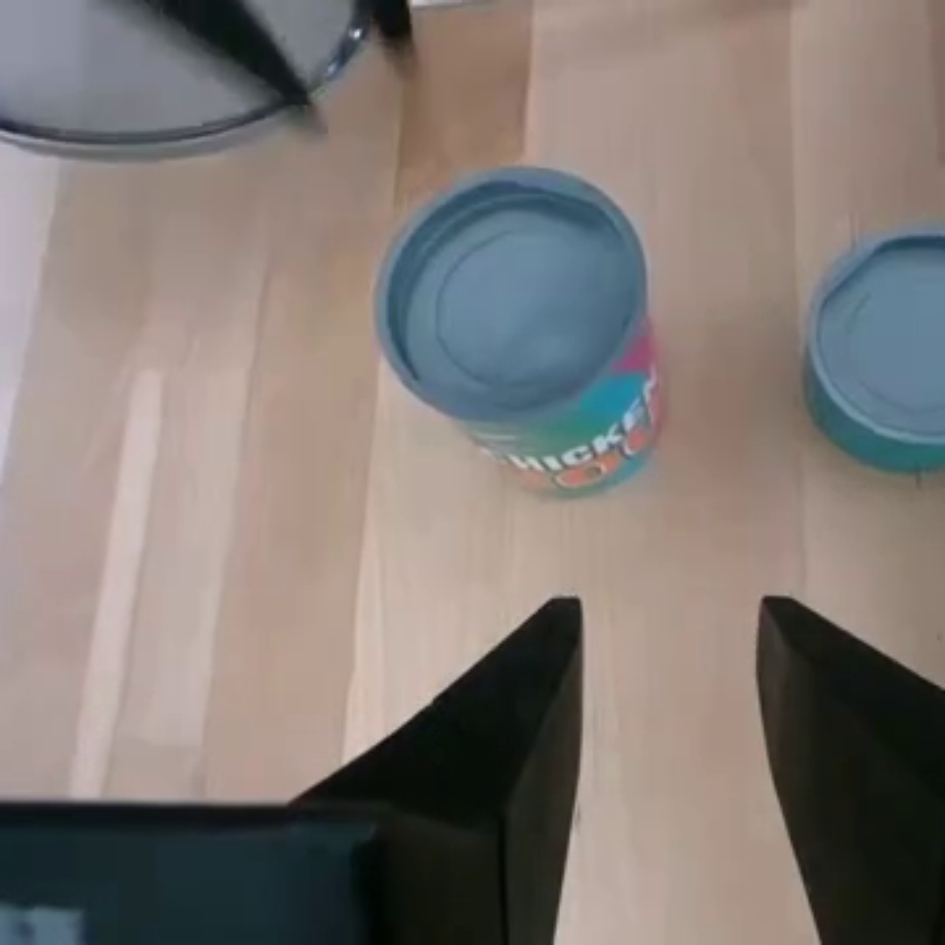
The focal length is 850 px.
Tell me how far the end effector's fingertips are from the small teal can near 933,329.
166 mm.
